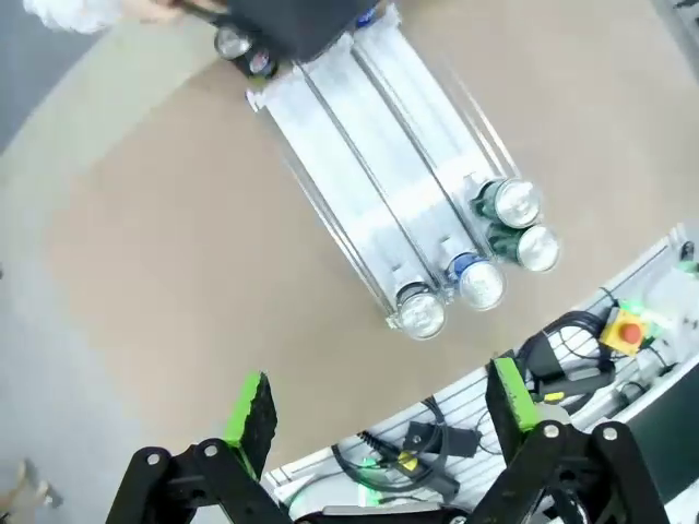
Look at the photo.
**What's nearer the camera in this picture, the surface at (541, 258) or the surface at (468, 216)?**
surface at (541, 258)

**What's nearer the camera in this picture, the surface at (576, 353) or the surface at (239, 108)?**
surface at (239, 108)

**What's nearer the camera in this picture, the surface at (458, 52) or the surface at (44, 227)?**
surface at (458, 52)

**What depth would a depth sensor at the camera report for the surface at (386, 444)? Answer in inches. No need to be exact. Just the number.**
29

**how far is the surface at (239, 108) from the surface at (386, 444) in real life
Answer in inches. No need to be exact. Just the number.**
26

